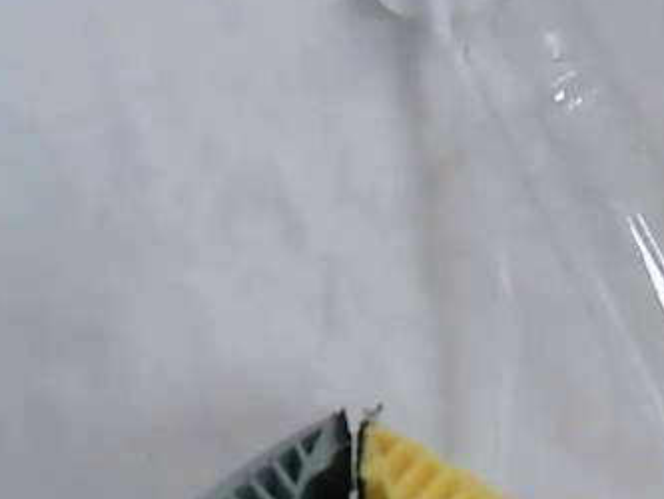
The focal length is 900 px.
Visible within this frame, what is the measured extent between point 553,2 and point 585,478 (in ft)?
0.317

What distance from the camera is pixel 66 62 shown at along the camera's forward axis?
0.223 metres

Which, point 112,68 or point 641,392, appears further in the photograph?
point 112,68

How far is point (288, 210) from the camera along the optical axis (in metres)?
0.188

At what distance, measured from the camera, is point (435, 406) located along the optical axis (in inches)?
6.39

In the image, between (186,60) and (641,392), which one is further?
(186,60)

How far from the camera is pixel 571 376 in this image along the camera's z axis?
0.512 ft

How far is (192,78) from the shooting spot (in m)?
0.209

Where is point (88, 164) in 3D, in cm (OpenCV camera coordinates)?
(-5.4, -1.9, 20.9)

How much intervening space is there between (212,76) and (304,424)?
0.274ft

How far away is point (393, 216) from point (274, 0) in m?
0.063

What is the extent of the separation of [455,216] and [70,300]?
8.5cm

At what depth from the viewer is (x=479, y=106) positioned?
0.182 m

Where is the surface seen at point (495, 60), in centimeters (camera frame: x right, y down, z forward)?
(3.4, -3.9, 18.5)

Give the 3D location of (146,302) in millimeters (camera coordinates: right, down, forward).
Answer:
(-38, 11, 191)

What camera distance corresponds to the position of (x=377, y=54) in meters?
0.195

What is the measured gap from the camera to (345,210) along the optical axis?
0.184 meters

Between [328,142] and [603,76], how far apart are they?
0.057 meters

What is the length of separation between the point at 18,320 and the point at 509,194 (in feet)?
0.354

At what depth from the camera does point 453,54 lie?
0.619ft
